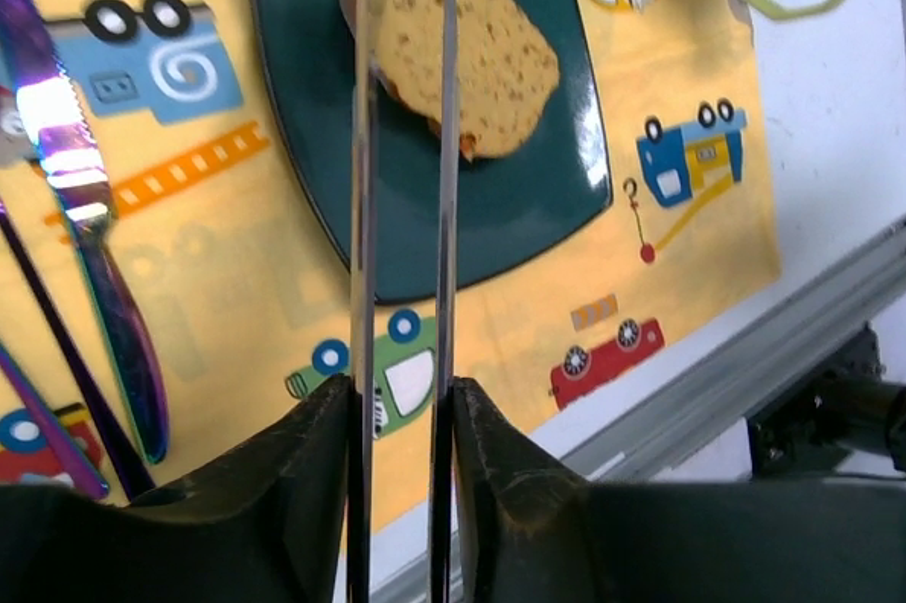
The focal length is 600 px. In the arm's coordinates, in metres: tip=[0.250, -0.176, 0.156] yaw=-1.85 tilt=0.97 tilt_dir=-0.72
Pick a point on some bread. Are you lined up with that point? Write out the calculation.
Bread: at (474, 58)
Where the gripper would land if it went straight down: (247, 348)
Gap right in the picture ≈ 0.095 m
Gap up in the picture ≈ 0.136 m
Picture right, in the arm's axes = (cos(yaw), sin(yaw)) = (cos(-1.85), sin(-1.85)) = (-0.276, -0.961)
Picture up, in the arm's axes = (-sin(yaw), cos(yaw)) = (0.961, -0.276)
Move = gap right × picture right + gap up × picture up = 0.095 × (-0.276, -0.961) + 0.136 × (0.961, -0.276) = (0.104, -0.129) m
Target = tip + move = (0.250, -0.176) + (0.104, -0.129) = (0.354, -0.305) m
Distance to move = √(0.104² + (-0.129)²) = 0.166 m
Lined up (within 0.02 m)? 0.166 ≥ 0.02, so no
